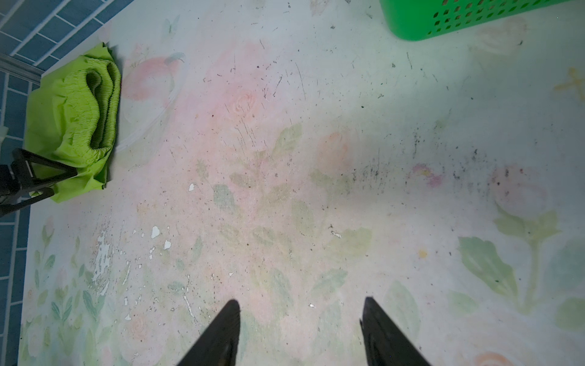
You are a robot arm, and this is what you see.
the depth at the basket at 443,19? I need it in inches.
The depth is 7.0 inches.
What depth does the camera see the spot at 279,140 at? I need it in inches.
Maybe 10.2 inches.
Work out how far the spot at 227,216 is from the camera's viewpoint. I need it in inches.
It's about 11.0 inches away.
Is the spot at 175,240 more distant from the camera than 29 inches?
No.
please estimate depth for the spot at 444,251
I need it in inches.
Looks like 7.2 inches.
